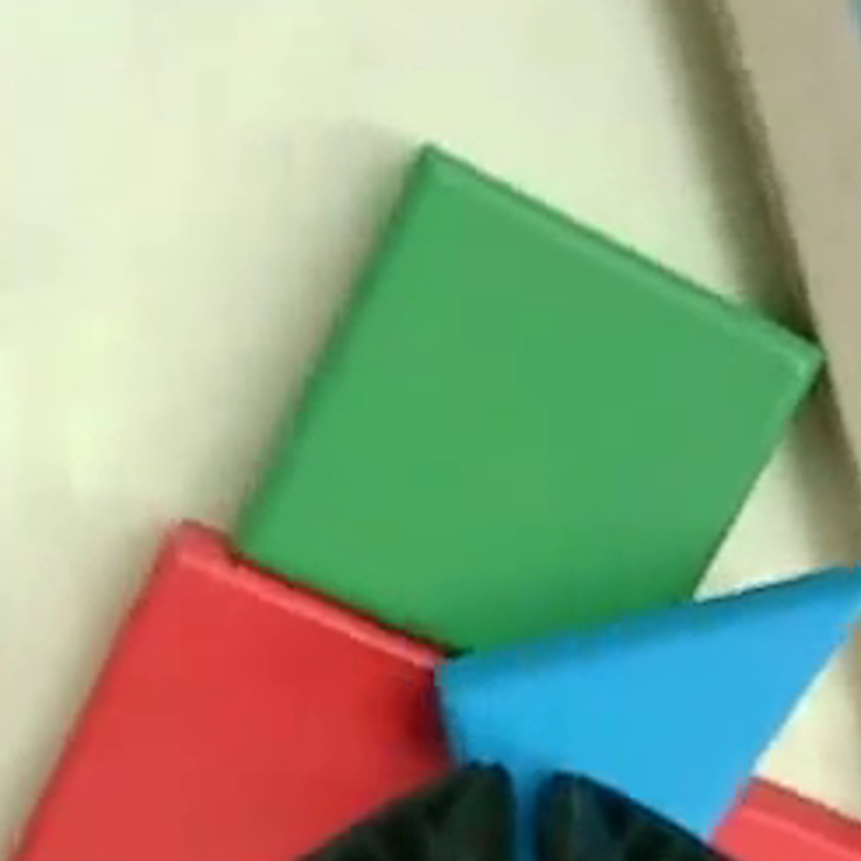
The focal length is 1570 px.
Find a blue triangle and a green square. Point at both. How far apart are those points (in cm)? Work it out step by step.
Blue triangle: at (663, 708), depth ≈ 12.1 cm
Green square: at (540, 421), depth ≈ 12.2 cm
Difference across the image ≈ 2.4 cm
Depth difference = 12.2 - 12.1 = 0.1 cm
Distance = √(difference across the image² + depth difference²) = √(2.4² + 0.1²) = 2.4 cm
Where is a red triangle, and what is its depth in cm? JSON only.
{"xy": [260, 719], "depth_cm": 12.5}
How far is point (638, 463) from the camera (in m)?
0.12
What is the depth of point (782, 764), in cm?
14.1
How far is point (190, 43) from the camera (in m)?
0.12
